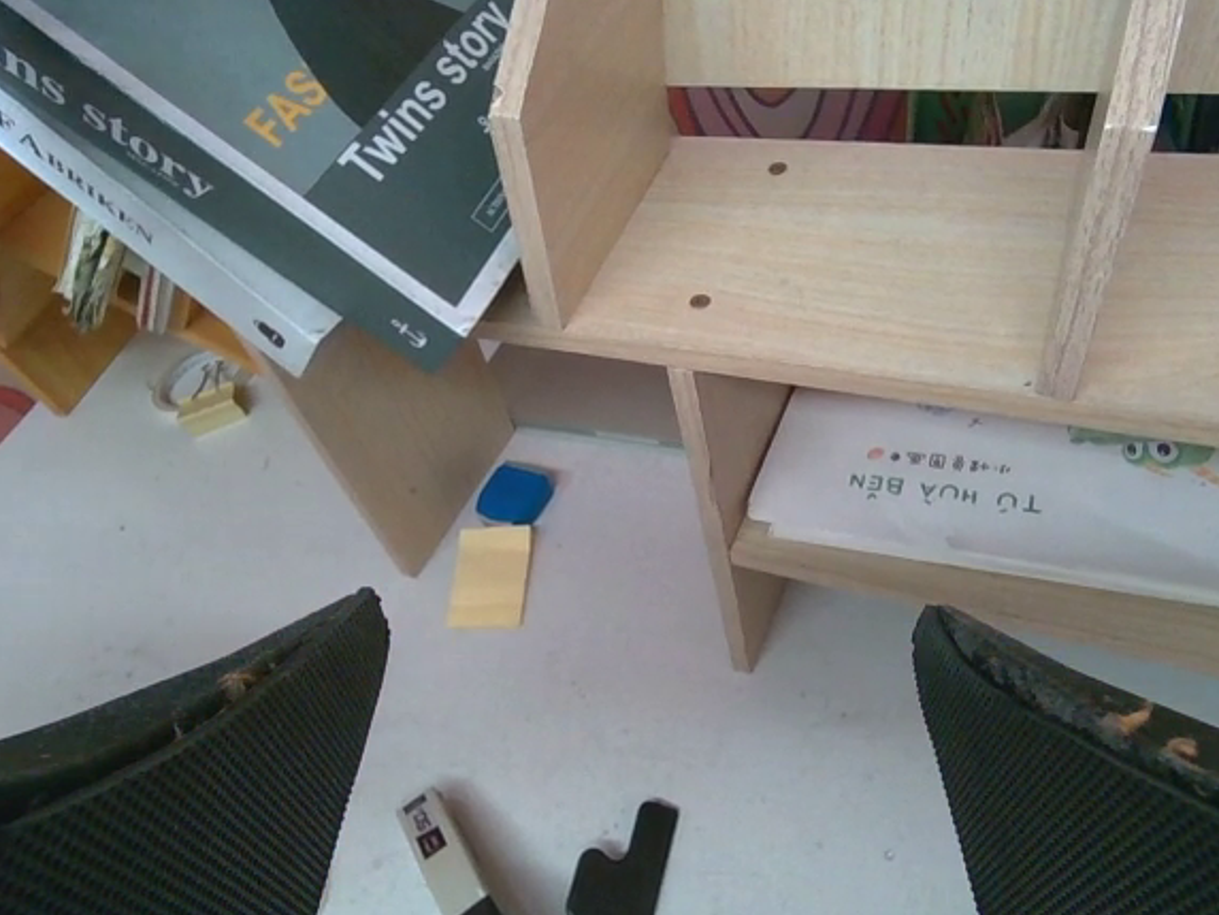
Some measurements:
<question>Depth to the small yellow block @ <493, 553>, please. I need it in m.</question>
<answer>That's 0.583 m.</answer>
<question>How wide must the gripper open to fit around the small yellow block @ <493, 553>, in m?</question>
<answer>Probably around 0.049 m.</answer>
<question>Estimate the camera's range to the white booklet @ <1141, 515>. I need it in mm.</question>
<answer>The camera is 356 mm from the white booklet @ <1141, 515>.</answer>
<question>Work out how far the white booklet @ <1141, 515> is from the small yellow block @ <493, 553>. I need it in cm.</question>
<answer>Approximately 39.2 cm.</answer>
